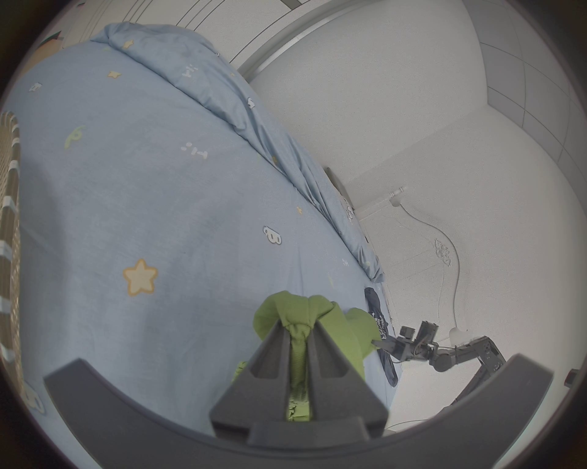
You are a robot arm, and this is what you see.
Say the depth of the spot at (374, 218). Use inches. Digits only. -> 56.8
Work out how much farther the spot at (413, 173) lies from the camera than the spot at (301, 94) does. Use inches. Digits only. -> 11.5
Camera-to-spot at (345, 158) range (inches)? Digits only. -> 62.3
